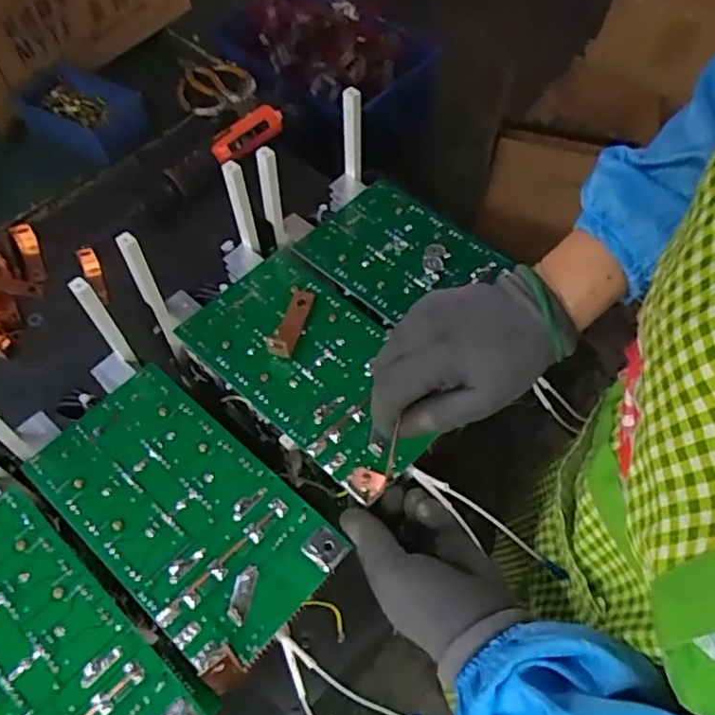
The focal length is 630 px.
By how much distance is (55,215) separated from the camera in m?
0.781

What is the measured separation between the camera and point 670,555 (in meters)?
0.212

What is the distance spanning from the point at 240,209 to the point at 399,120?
4.650 ft

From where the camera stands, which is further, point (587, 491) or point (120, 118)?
point (120, 118)

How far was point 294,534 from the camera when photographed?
448 millimetres

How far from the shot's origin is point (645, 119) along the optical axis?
1490 mm

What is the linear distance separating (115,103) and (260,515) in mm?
666

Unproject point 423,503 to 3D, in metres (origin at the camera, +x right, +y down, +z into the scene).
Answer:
(0.047, 0.104, 0.452)

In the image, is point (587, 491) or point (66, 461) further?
point (66, 461)

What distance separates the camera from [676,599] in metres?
0.201

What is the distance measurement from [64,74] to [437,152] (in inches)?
51.36

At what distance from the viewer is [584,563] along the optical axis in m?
0.414

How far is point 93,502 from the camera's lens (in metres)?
0.461

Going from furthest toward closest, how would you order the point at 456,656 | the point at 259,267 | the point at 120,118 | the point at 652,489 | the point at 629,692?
1. the point at 120,118
2. the point at 259,267
3. the point at 456,656
4. the point at 629,692
5. the point at 652,489

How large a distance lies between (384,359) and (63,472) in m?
0.261

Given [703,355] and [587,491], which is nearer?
[703,355]

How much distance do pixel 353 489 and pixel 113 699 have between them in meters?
0.203

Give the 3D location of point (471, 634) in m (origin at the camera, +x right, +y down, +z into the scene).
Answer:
(0.067, 0.164, 0.376)

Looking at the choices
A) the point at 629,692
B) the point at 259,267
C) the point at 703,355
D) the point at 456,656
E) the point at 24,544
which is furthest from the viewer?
the point at 259,267

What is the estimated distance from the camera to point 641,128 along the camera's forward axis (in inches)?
59.31

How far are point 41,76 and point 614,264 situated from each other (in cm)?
80.3

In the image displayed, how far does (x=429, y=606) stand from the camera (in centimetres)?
39.1

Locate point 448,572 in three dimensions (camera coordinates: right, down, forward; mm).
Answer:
(58, 138, 407)
